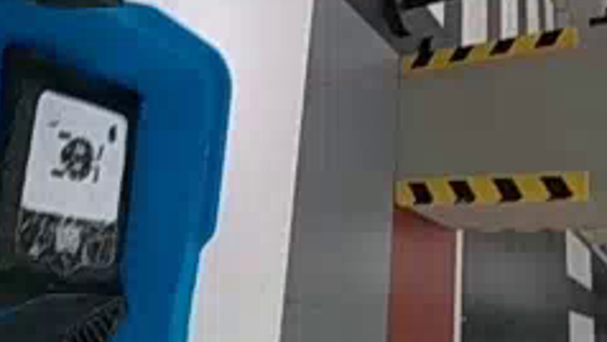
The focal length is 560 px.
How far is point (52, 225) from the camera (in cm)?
29.3
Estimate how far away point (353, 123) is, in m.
2.19
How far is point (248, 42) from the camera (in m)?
0.50
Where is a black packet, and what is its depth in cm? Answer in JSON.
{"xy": [49, 230], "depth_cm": 29.1}
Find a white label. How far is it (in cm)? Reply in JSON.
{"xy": [72, 187], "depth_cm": 30.8}
